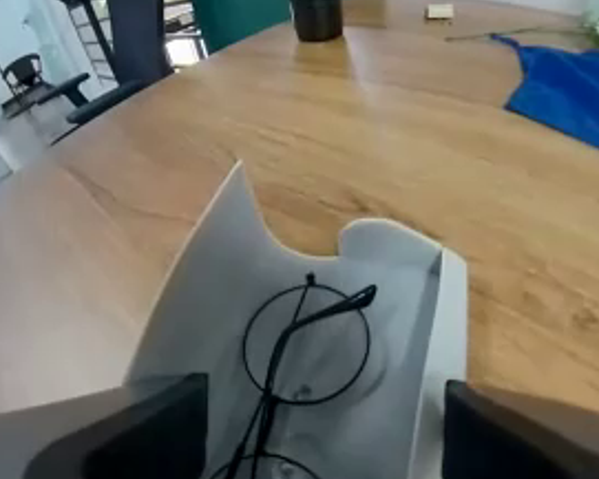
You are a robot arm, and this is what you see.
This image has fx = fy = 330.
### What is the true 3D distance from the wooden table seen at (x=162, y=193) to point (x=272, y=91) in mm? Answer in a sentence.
That's roughly 164 mm.

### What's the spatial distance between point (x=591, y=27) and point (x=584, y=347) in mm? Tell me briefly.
Estimated: 435 mm.

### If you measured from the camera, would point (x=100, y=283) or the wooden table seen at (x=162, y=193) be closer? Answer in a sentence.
Point (x=100, y=283) is nearer.

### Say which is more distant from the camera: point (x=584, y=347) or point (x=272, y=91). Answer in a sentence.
Point (x=272, y=91) lies farther out.

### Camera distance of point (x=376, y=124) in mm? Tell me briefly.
Approximately 248 mm.

